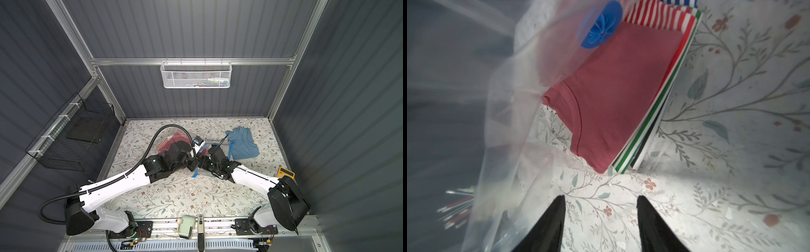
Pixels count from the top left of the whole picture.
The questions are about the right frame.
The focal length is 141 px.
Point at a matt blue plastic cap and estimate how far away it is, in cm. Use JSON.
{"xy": [601, 24], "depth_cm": 13.4}
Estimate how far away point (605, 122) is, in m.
0.19
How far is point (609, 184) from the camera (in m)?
0.23
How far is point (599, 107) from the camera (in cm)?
19.8
